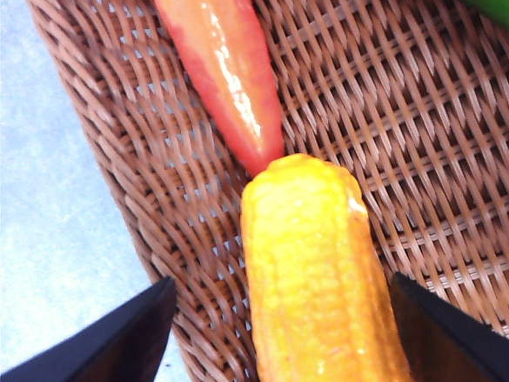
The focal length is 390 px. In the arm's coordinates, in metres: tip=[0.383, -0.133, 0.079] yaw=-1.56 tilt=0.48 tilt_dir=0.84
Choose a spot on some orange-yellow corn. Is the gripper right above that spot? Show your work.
Orange-yellow corn: at (318, 295)
Going straight down, the gripper lands at: (288, 285)
Offset right in the picture ≈ 0.011 m
Offset up in the picture ≈ 0.000 m
Picture right, in the arm's axes = (cos(yaw), sin(yaw)) = (cos(-1.56), sin(-1.56)) = (0.011, -1.000)
Picture up, in the arm's axes = (-sin(yaw), cos(yaw)) = (1.000, 0.011)
Move = offset right × picture right + offset up × picture up = 0.011 × (0.011, -1.000) + 0.000 × (1.000, 0.011) = (0.000, -0.011) m
Goal = tip + move = (0.383, -0.133) + (0.000, -0.011) = (0.383, -0.144) m
Distance to move = √(0.000² + (-0.011)²) = 0.011 m
Lined up (within 0.02 m)? 0.011 < 0.02, so yes
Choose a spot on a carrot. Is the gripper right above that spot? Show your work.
Carrot: at (227, 68)
Going straight down, the gripper lands at: (288, 285)
Offset right in the picture ≈ -0.024 m
Offset up in the picture ≈ 0.071 m
Picture right, in the arm's axes = (cos(yaw), sin(yaw)) = (cos(-1.56), sin(-1.56)) = (0.011, -1.000)
Picture up, in the arm's axes = (-sin(yaw), cos(yaw)) = (1.000, 0.011)
Move = offset right × picture right + offset up × picture up = -0.024 × (0.011, -1.000) + 0.071 × (1.000, 0.011) = (0.071, 0.025) m
Goal = tip + move = (0.383, -0.133) + (0.071, 0.025) = (0.454, -0.108) m
Distance to move = √(0.071² + 0.025²) = 0.075 m
Lined up (within 0.02 m)? 0.075 ≥ 0.02, so no
